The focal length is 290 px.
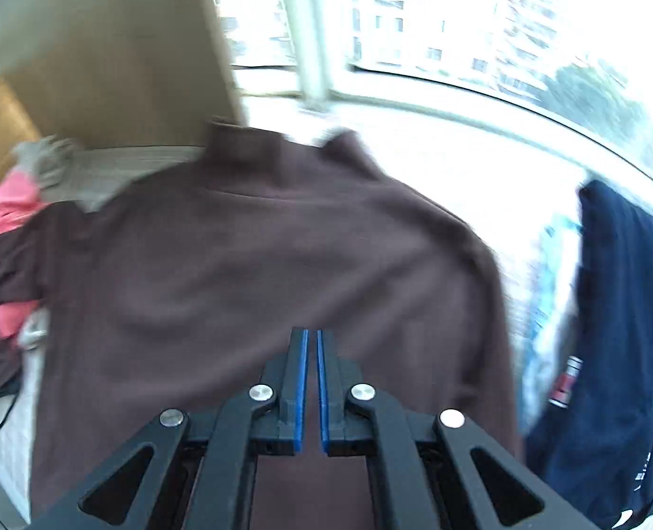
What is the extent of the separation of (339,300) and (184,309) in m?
0.12

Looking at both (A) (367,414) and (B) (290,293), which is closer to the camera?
(A) (367,414)

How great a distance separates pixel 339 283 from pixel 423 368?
0.08 m

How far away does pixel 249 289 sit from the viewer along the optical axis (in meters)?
0.20

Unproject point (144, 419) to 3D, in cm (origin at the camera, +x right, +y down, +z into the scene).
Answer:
(-13.2, 11.5, 16.1)

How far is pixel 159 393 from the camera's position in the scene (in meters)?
0.17

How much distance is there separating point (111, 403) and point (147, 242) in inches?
5.91

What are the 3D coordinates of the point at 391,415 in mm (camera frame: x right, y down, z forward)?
(17, 39, 67)

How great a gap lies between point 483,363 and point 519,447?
71 mm

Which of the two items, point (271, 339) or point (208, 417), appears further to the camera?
point (271, 339)

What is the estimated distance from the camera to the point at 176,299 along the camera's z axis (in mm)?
204

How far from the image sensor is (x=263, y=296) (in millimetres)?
202

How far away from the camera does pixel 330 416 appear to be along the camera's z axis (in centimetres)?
7.0

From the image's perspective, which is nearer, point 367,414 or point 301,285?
point 367,414

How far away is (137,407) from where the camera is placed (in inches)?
6.49

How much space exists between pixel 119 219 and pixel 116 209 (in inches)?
0.69

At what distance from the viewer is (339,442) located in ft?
0.21

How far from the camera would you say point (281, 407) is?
72 millimetres

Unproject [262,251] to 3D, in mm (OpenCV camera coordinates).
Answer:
(-48, -10, 214)

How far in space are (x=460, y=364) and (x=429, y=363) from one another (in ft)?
0.08

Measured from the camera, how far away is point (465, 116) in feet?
0.88
